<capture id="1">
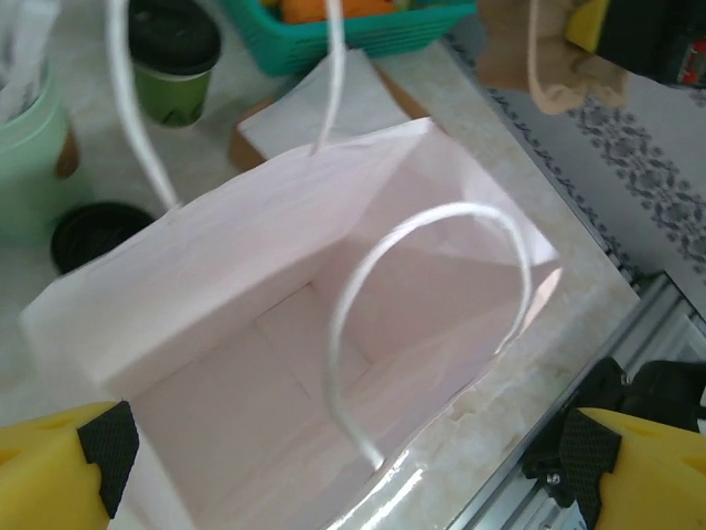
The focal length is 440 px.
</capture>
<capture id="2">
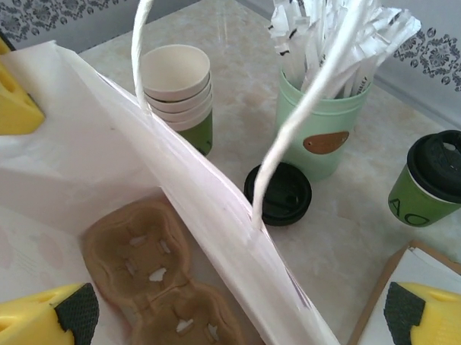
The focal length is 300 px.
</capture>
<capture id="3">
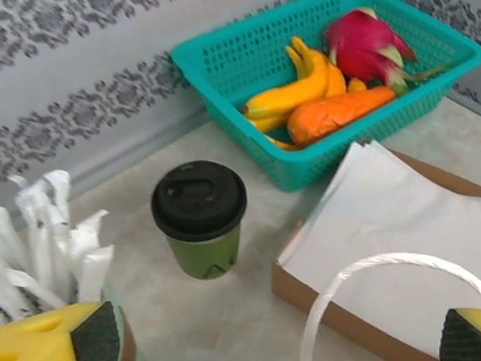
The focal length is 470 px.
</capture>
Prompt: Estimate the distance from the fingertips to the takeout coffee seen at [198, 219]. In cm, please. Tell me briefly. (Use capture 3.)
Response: 32.0 cm.

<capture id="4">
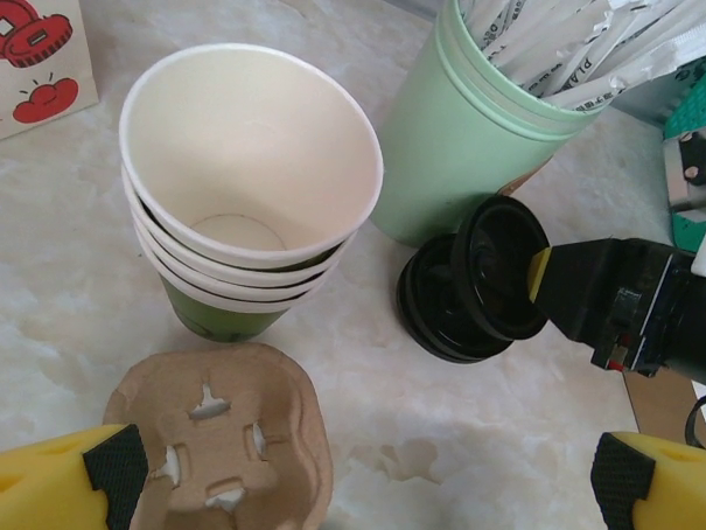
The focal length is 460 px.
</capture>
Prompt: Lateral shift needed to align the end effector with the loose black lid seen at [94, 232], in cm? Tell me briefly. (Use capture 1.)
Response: 22.9 cm to the left, more or less.

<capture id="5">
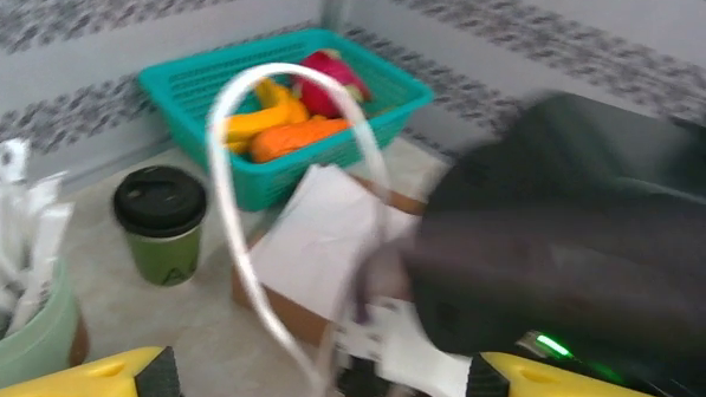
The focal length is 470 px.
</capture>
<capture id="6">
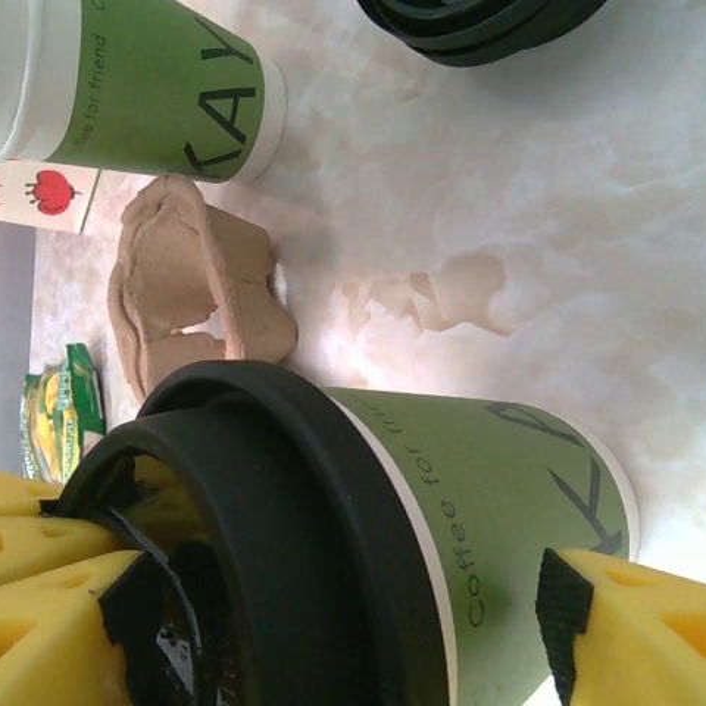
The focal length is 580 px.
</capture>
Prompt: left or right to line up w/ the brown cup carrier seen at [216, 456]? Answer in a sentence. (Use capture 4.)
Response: The answer is left.

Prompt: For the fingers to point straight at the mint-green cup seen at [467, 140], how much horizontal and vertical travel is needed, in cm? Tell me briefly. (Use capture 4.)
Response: 5.4 cm to the right and 3.2 cm up.

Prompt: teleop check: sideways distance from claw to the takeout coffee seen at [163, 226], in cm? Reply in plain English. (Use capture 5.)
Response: 14.2 cm to the left to line up with the takeout coffee seen at [163, 226].

